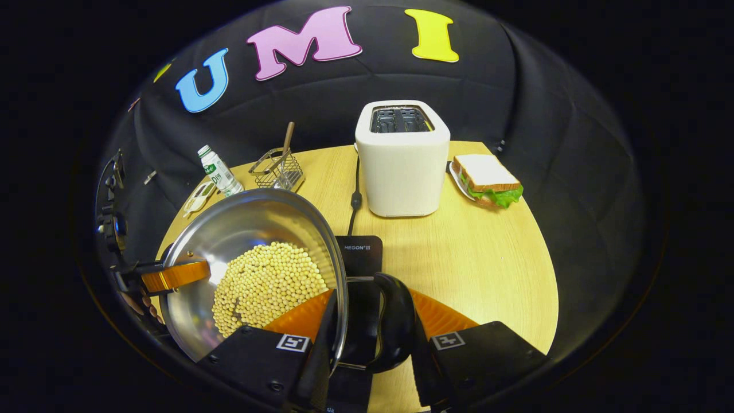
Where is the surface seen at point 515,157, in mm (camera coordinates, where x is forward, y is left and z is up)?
(572, -638, 264)

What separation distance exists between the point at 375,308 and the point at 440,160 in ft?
0.701

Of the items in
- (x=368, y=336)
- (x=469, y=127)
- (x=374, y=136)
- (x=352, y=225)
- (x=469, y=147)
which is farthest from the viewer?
(x=469, y=127)

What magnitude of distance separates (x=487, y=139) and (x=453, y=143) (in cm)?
31.2

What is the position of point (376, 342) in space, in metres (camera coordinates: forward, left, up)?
(0.152, -0.010, -0.161)

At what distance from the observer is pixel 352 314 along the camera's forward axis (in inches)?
6.84

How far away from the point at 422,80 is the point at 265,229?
0.646 meters

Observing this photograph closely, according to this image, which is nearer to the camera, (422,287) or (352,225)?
(422,287)

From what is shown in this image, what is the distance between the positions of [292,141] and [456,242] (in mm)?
687

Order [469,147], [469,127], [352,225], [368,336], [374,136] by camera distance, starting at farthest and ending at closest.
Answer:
[469,127] → [469,147] → [352,225] → [374,136] → [368,336]

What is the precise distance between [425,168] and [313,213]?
14.9 cm

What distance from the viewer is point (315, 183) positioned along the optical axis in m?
0.435

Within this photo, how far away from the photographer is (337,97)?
0.504m

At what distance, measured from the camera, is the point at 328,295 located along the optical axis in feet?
0.389

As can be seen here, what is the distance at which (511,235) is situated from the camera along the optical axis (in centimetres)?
24.4

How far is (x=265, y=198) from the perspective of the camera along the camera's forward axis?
19.6 cm

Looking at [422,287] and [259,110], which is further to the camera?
[259,110]

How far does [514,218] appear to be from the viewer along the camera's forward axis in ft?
0.864

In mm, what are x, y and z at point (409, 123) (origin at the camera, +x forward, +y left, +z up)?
(300, -77, 186)

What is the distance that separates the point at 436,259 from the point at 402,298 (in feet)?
0.544

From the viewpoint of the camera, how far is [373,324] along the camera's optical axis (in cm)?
16.6

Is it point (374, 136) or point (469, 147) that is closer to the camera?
point (374, 136)

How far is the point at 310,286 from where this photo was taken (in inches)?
6.93
